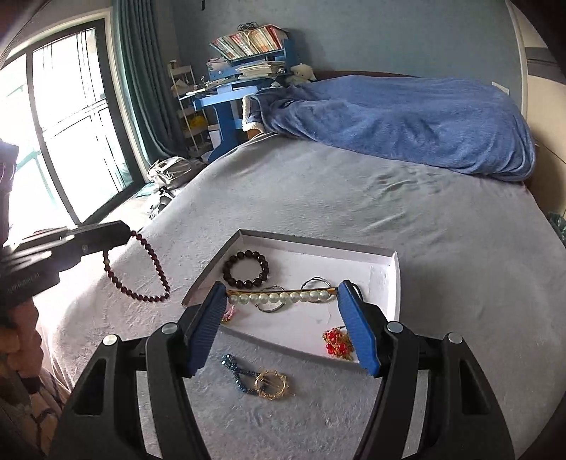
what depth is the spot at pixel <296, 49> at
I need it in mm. 1237 millimetres.
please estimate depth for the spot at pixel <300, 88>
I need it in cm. 105.5 centimetres.
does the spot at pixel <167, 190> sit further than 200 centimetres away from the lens No.
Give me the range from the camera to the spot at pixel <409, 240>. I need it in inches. 14.8 inches.
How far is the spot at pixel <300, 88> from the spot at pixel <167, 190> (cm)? 114.7 centimetres.
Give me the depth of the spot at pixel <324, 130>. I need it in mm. 859 millimetres.
